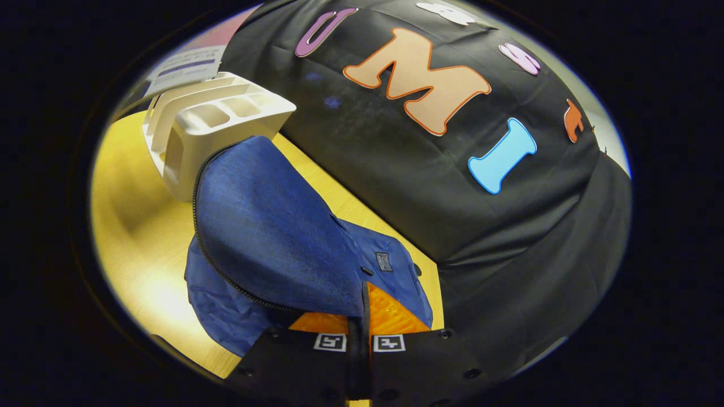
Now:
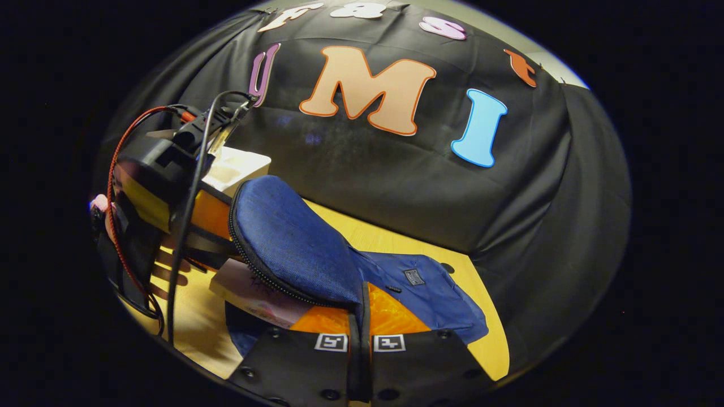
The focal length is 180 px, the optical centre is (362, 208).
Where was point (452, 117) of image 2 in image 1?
[483, 135]
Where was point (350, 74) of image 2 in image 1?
[408, 59]
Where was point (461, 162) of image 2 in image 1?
[470, 178]
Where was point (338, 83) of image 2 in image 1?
[392, 63]
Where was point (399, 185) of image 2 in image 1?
[403, 177]
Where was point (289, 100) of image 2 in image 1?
[335, 61]
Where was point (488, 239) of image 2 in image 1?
[460, 256]
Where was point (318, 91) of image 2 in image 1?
[369, 62]
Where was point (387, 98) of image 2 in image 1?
[432, 94]
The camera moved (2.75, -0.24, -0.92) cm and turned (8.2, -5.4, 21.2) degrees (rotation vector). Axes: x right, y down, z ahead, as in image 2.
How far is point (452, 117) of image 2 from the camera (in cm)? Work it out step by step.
Match in image 1: (483, 135)
Lens distortion: too large to triangulate
Estimated depth: about 43.5 cm
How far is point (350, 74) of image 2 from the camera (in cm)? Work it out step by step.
Match in image 1: (408, 59)
Lens distortion: too large to triangulate
Estimated depth: about 41.0 cm
